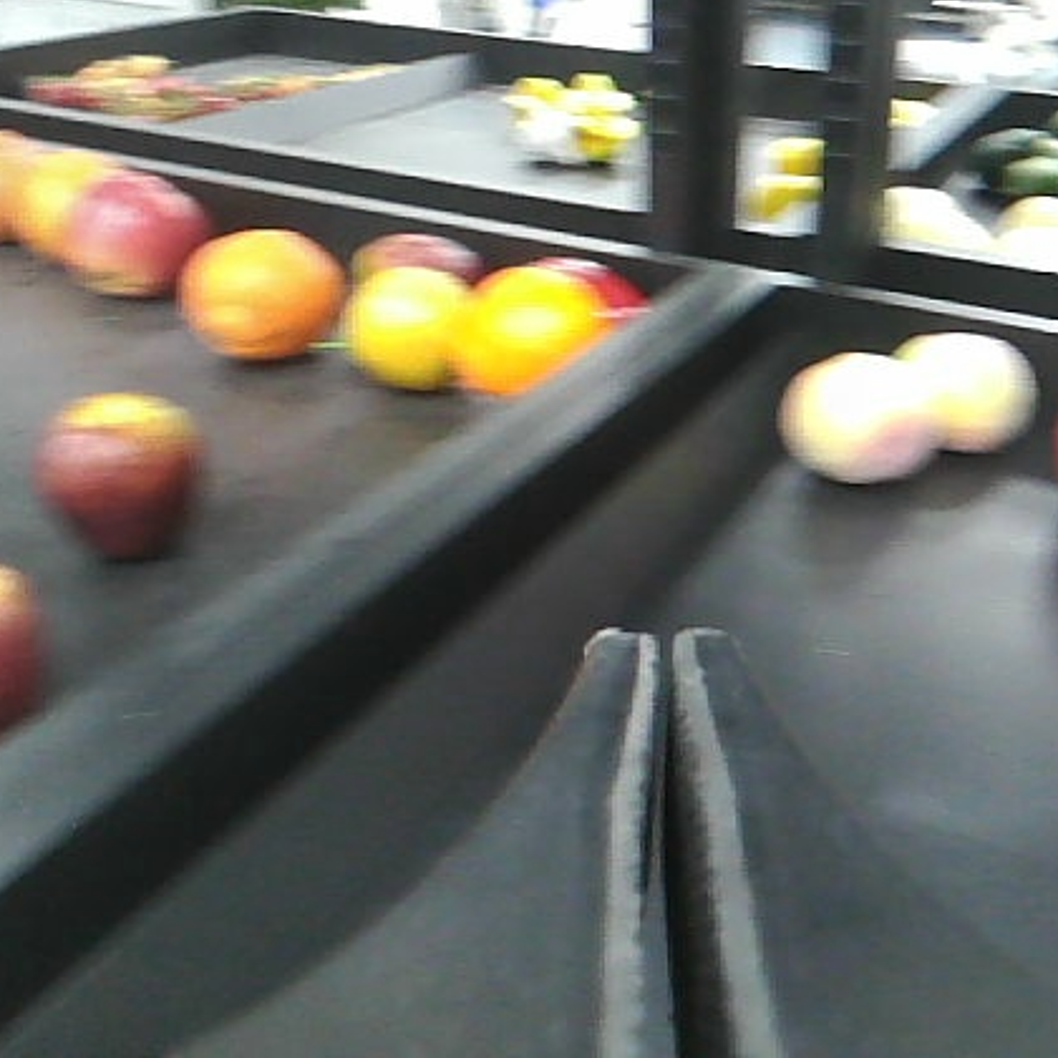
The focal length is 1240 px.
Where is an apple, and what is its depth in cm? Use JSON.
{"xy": [117, 454], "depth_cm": 60.4}
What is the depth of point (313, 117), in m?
1.533
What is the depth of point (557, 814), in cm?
8.4
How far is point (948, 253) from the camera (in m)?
0.929
